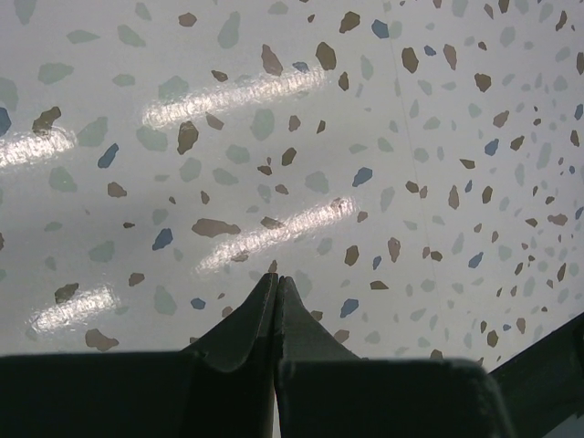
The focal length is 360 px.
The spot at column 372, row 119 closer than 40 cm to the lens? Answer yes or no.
Yes
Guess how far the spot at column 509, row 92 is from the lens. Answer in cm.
31.1 cm
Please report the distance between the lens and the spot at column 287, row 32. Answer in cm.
23.2 cm
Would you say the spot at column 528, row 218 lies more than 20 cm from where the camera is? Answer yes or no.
Yes
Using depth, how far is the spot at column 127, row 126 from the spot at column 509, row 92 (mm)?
311 mm
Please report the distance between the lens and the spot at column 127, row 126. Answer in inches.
8.1 in
